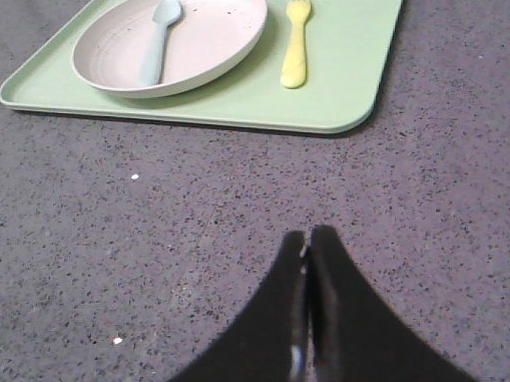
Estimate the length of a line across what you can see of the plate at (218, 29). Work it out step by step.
Real size ≈ 18.9 cm
Opposite edges: (75, 71), (265, 8)
Apparent size = √((265 - 75)² + (71 - 8)²) = 200 px
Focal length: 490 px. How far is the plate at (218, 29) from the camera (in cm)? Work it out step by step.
Depth = focal length × real size / apparent size = 490 × 18.9 / 200 = 46.3 cm
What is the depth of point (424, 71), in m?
0.420
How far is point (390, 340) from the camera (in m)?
0.070
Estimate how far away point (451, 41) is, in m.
0.444
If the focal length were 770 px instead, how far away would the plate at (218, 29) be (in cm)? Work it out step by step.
Depth = focal length × real size / apparent size = 770 × 18.9 / 200 = 72.8 cm
